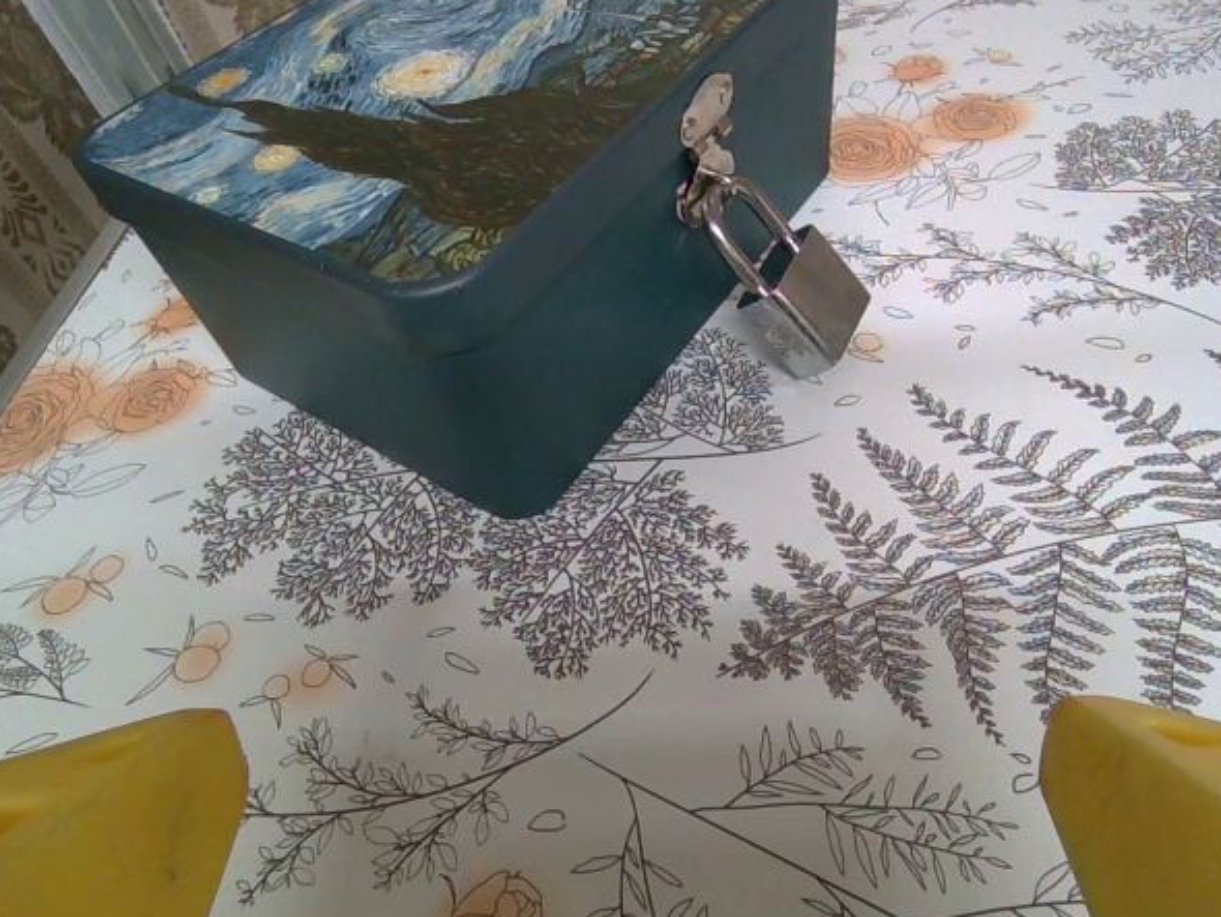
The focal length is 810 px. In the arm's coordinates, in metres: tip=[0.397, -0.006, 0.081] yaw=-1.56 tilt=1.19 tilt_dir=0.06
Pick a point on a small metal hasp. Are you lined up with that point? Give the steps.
Small metal hasp: at (706, 108)
Going straight down, the gripper lands at: (689, 881)
Error right in the image ≈ 0.018 m
Error up in the image ≈ 0.138 m
Image right, in the arm's axes = (cos(yaw), sin(yaw)) = (cos(-1.56), sin(-1.56)) = (0.011, -1.000)
Image up, in the arm's axes = (-sin(yaw), cos(yaw)) = (1.000, 0.011)
Move = error right × image right + error up × image up = 0.018 × (0.011, -1.000) + 0.138 × (1.000, 0.011) = (0.138, -0.016) m
Goal = tip + move = (0.397, -0.006) + (0.138, -0.016) = (0.535, -0.022) m
Distance to move = √(0.138² + (-0.016)²) = 0.139 m
Lined up (within 0.02 m)? 0.139 ≥ 0.02, so no
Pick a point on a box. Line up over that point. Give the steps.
Box: at (474, 195)
Going straight down, the gripper lands at: (689, 881)
Error right in the image ≈ -0.029 m
Error up in the image ≈ 0.102 m
Image right, in the arm's axes = (cos(yaw), sin(yaw)) = (cos(-1.56), sin(-1.56)) = (0.011, -1.000)
Image up, in the arm's axes = (-sin(yaw), cos(yaw)) = (1.000, 0.011)
Move = error right × image right + error up × image up = -0.029 × (0.011, -1.000) + 0.102 × (1.000, 0.011) = (0.102, 0.030) m
Goal = tip + move = (0.397, -0.006) + (0.102, 0.030) = (0.499, 0.024) m
Distance to move = √(0.102² + 0.030²) = 0.106 m
Lined up to begin with (within 0.02 m)? 0.106 ≥ 0.02, so no
